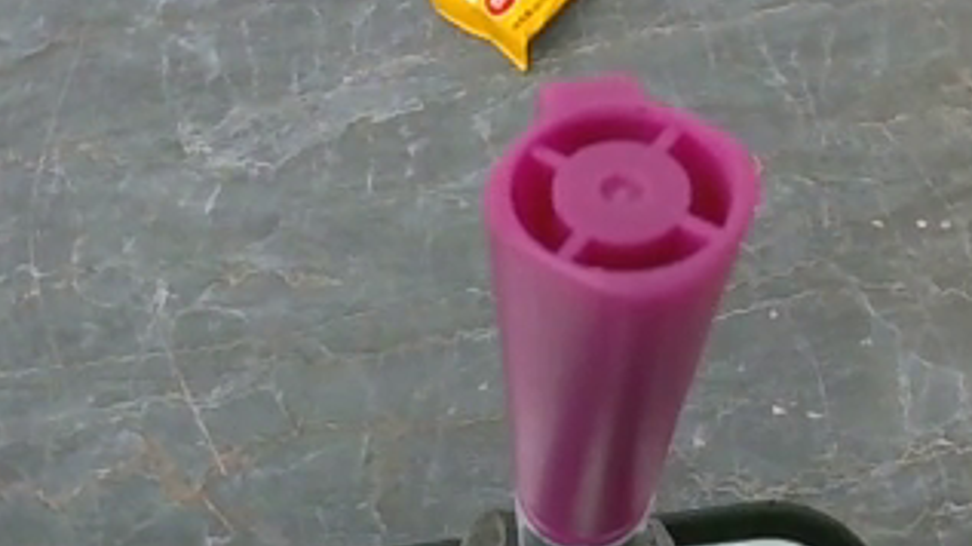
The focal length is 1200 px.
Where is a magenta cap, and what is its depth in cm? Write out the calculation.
Position in the image: (623, 200)
Edges: (491, 275), (699, 349)
Span in pixels = sqrt((699 - 491)^2 + (349 - 275)^2) = 221 px
Real span ≈ 1.2 cm
Depth = focal length * real span / span in pixels = 1200 * 1.2 / 221 = 6.5 cm
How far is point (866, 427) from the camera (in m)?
0.35
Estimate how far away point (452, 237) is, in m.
0.41
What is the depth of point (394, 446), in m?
0.39
